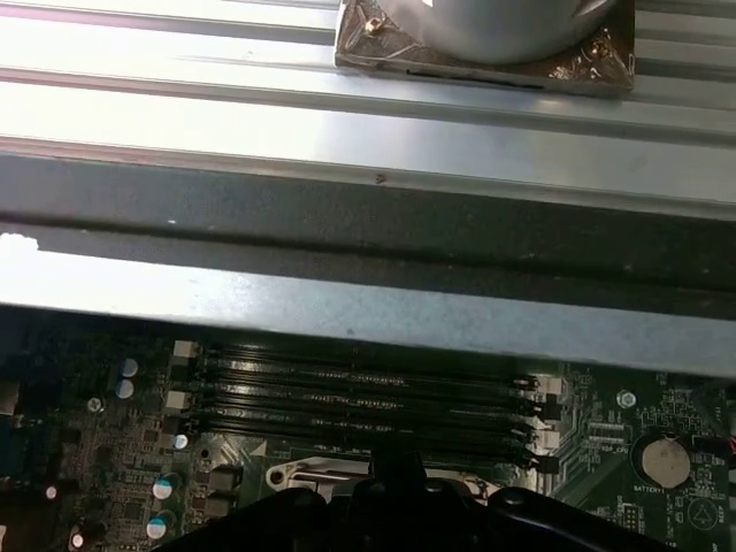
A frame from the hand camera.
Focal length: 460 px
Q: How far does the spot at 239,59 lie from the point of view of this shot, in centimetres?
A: 25.1
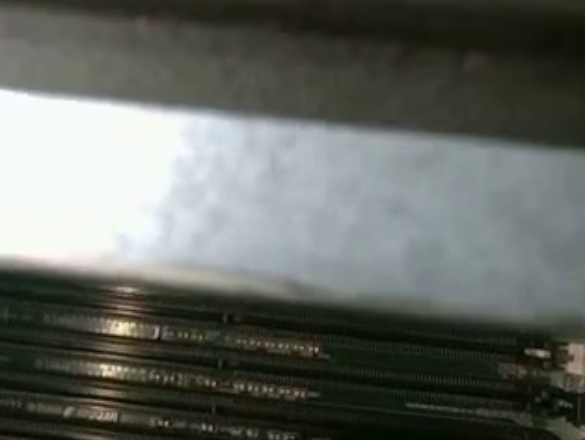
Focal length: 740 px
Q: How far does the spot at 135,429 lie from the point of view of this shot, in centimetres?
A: 17.3
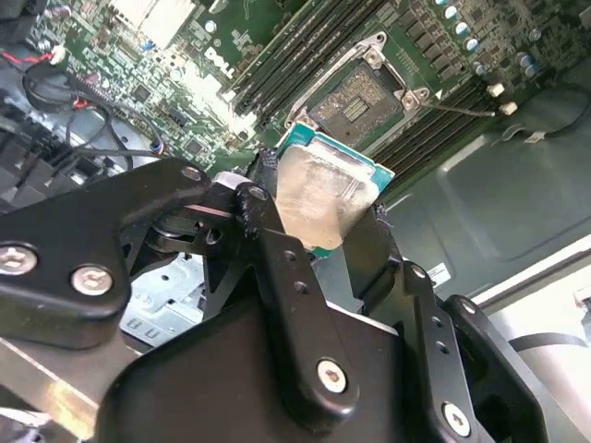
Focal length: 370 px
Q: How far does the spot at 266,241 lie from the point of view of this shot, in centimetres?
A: 8.9
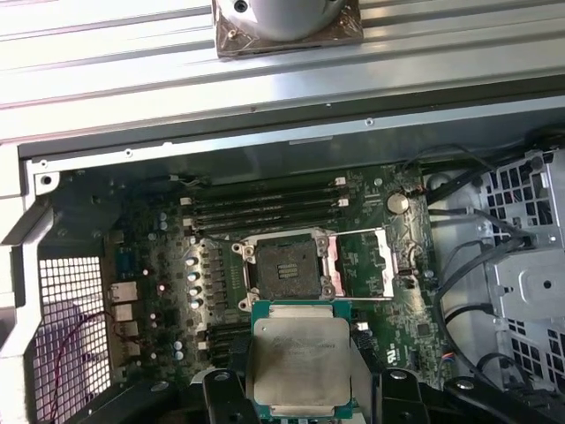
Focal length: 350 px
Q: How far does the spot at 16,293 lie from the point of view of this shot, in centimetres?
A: 20.9
